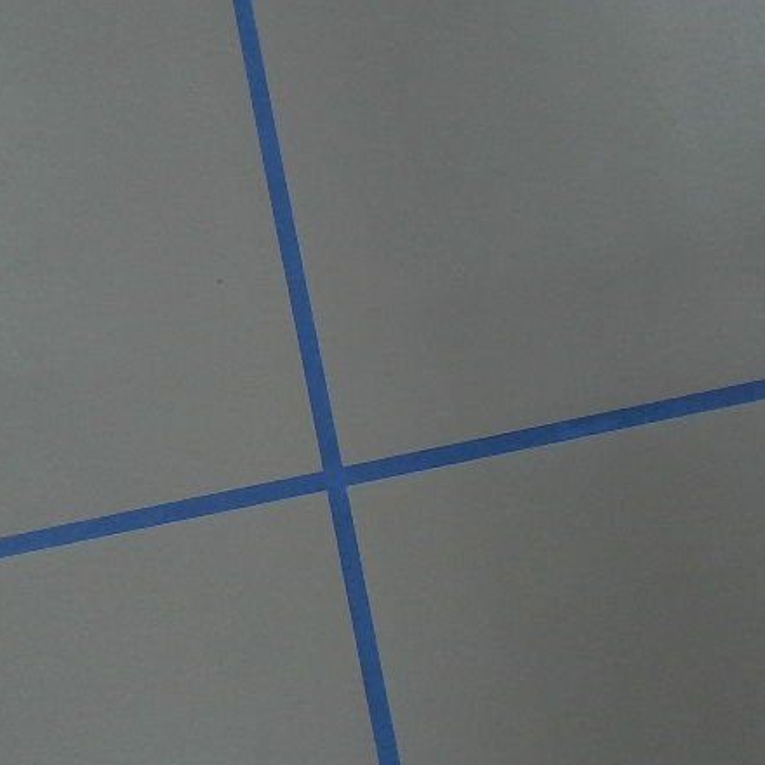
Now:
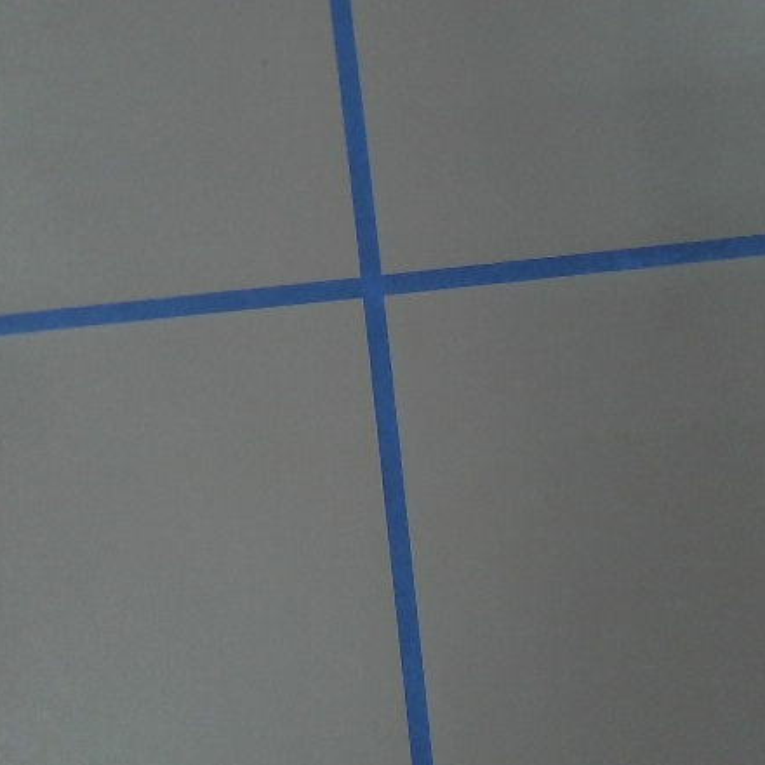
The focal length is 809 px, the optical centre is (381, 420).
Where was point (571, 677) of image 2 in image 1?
out of view
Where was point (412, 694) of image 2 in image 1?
out of view
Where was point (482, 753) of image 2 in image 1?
out of view
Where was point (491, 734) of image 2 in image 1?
out of view
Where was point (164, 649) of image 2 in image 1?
out of view
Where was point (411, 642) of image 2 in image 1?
out of view
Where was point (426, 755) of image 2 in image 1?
out of view
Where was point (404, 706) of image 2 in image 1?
out of view
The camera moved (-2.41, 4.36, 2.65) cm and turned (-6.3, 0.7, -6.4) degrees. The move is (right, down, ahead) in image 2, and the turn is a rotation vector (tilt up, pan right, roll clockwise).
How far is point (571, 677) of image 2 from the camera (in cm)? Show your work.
Same point in image 1: out of view, so can't triangulate
Depth by eye ≈ 37.6 cm
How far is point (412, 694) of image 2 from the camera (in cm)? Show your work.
Same point in image 1: out of view, so can't triangulate
Depth by eye ≈ 37.8 cm
